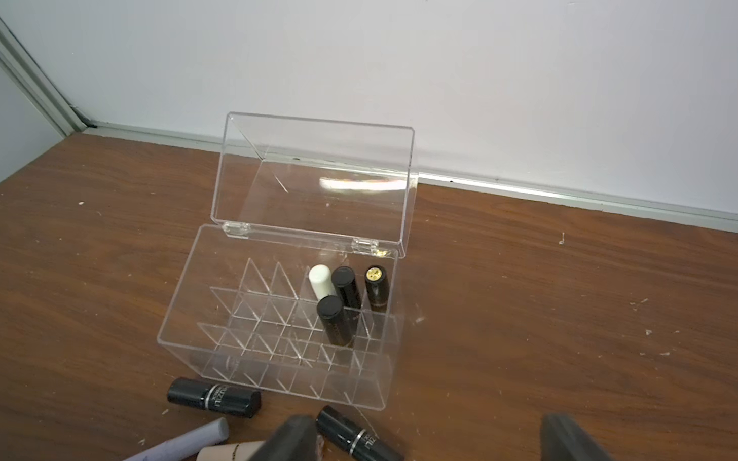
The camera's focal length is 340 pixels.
(1) Using depth, how far is pixel (184,385) from pixel (110,400)?
Solution: My estimate is 3.2 inches.
(2) How far is pixel (514,243) to pixel (179,401)?
Solution: About 15.0 inches apart.
(3) At what distance from the camera does pixel (514,243) appear?
Solution: I'd say 16.0 inches.
(4) I'd like the distance from the camera to pixel (447,400).
Solution: 11.8 inches or so.
(5) Which lies at a shorter distance from the camera: pixel (642,231) or pixel (179,401)?
Solution: That would be pixel (179,401).
